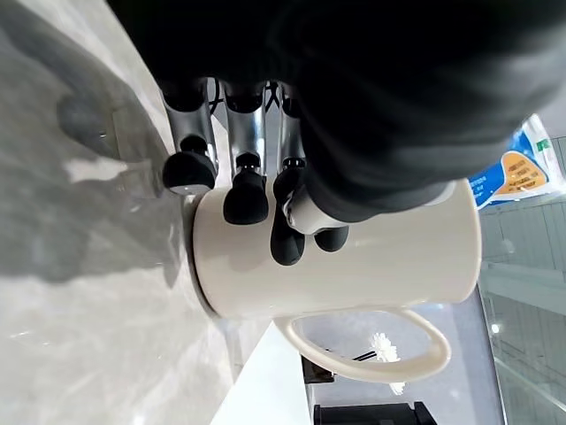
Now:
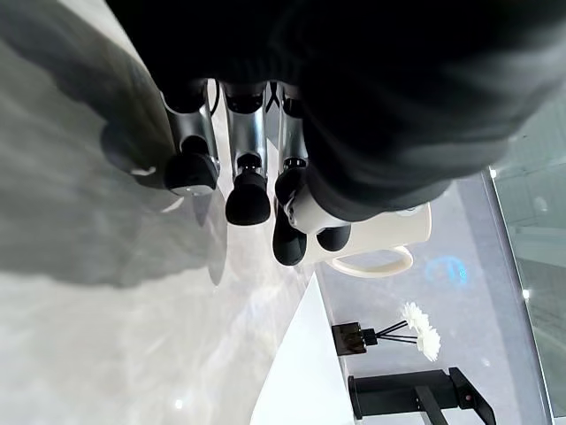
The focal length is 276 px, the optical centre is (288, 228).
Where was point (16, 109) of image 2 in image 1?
out of view
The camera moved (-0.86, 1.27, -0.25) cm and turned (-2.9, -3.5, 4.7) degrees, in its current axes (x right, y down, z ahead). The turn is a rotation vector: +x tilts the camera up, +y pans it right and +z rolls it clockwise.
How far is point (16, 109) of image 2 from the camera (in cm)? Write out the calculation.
Match in image 1: out of view, so can't triangulate
Estimated depth ≈ 6.5 cm
